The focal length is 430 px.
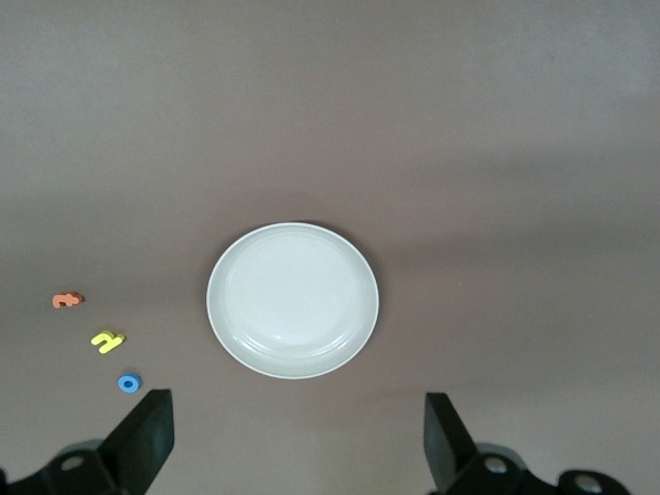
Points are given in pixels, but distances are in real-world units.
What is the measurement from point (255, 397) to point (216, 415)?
0.197 ft

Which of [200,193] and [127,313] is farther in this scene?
[127,313]

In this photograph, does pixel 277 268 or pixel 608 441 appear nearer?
pixel 277 268

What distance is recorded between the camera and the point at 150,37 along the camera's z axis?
42.4 centimetres

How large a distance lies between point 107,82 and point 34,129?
95 mm

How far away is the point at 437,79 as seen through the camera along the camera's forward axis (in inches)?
17.44

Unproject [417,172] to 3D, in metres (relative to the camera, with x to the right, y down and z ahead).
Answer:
(0.097, -0.083, 0.473)

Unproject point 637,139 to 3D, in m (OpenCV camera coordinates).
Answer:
(0.338, -0.119, 0.466)

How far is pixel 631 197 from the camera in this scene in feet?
1.591

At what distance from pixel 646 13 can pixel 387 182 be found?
1.006ft

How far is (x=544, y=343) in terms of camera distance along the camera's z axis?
54.3 cm

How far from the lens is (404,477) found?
0.608 m

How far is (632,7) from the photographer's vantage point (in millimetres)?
426

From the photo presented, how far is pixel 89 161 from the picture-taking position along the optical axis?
461 mm

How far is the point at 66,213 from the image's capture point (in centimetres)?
47.9

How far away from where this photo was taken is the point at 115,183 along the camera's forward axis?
0.470m

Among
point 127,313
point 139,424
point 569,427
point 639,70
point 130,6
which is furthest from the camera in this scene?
point 569,427

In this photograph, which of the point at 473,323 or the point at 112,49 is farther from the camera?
the point at 473,323

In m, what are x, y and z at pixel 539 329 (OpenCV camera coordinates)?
(0.263, 0.102, 0.536)

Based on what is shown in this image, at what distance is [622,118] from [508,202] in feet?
0.482

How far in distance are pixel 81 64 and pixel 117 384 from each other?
1.253ft

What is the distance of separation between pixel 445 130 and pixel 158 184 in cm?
31.8

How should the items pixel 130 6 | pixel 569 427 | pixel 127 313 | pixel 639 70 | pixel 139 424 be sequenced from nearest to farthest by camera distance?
1. pixel 139 424
2. pixel 130 6
3. pixel 639 70
4. pixel 127 313
5. pixel 569 427
